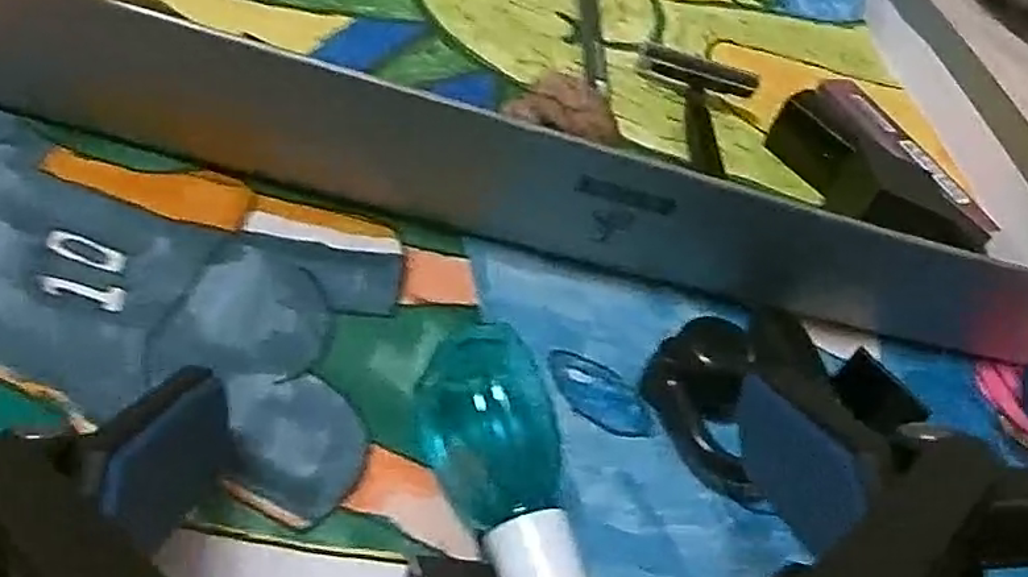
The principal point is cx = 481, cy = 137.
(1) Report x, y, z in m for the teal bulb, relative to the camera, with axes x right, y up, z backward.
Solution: [0.000, -0.046, -0.164]
